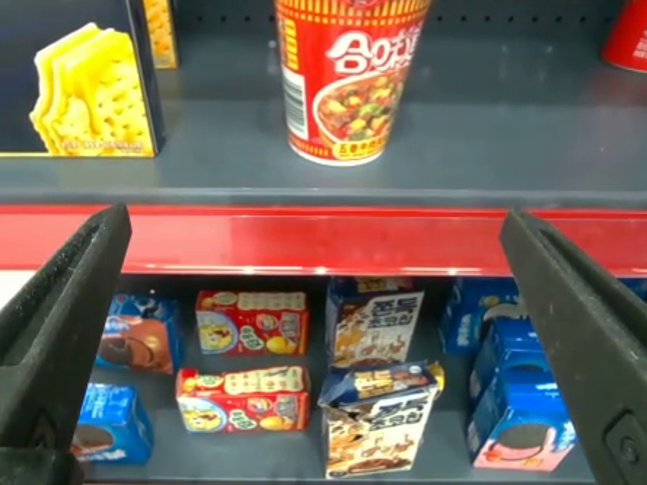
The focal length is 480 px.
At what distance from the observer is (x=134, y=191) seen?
0.906ft

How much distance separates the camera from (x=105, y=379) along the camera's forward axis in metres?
0.630

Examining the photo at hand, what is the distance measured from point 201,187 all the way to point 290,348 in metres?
0.448

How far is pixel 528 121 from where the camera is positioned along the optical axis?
0.367m

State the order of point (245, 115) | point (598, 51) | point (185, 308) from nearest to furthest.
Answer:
point (245, 115) < point (598, 51) < point (185, 308)

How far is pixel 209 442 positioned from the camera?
588 mm

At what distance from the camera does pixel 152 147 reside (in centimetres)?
30.2

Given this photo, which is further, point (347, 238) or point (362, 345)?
point (362, 345)

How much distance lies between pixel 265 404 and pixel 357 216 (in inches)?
14.31

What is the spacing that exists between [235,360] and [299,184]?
0.454 meters

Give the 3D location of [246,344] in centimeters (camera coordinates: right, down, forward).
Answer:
(-11.1, 14.7, 67.8)

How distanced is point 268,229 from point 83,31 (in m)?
0.151

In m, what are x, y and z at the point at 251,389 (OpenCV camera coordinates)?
(-0.085, 0.173, 0.551)

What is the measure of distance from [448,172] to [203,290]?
0.439m

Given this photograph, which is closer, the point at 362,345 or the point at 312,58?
the point at 312,58

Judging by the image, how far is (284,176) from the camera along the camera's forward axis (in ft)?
0.967

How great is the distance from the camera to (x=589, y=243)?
0.977ft

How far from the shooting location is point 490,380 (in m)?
0.592

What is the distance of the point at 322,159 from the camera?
30.8cm

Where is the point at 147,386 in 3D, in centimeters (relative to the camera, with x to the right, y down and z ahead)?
(-24.0, 19.7, 62.7)

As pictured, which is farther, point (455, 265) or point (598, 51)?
point (598, 51)

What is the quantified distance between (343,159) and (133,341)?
454 millimetres

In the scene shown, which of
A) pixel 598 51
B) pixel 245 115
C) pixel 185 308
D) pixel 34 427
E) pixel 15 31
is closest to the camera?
pixel 34 427
